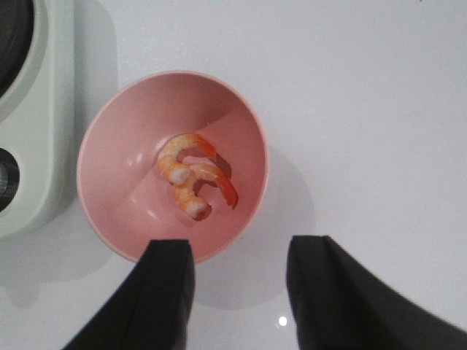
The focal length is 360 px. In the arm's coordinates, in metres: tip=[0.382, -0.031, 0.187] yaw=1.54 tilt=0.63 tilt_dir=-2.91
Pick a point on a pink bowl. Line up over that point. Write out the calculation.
Pink bowl: at (128, 204)
Spot straight below the gripper: (280, 260)
Error right in the picture: about -0.110 m
Error up in the picture: about 0.044 m
Picture right, in the arm's axes = (cos(yaw), sin(yaw)) = (cos(1.54), sin(1.54)) = (0.031, 1.000)
Picture up, in the arm's axes = (-sin(yaw), cos(yaw)) = (-1.000, 0.031)
Move = error right * picture right + error up * picture up = -0.110 * (0.031, 1.000) + 0.044 * (-1.000, 0.031) = (-0.047, -0.109) m
New position = tip + move = (0.382, -0.031) + (-0.047, -0.109) = (0.335, -0.140) m
Distance to move = sqrt((-0.047)^2 + (-0.109)^2) = 0.119 m
Lined up to begin with (within 0.02 m)? 0.119 >= 0.02, so no
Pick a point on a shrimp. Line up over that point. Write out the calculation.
Shrimp: at (174, 170)
Spot straight below the gripper: (280, 260)
Error right in the picture: about -0.075 m
Error up in the picture: about 0.068 m
Picture right, in the arm's axes = (cos(yaw), sin(yaw)) = (cos(1.54), sin(1.54)) = (0.031, 1.000)
Picture up, in the arm's axes = (-sin(yaw), cos(yaw)) = (-1.000, 0.031)
Move = error right * picture right + error up * picture up = -0.075 * (0.031, 1.000) + 0.068 * (-1.000, 0.031) = (-0.070, -0.073) m
New position = tip + move = (0.382, -0.031) + (-0.070, -0.073) = (0.312, -0.104) m
Distance to move = sqrt((-0.070)^2 + (-0.073)^2) = 0.101 m
Lined up to begin with (within 0.02 m)? 0.101 >= 0.02, so no
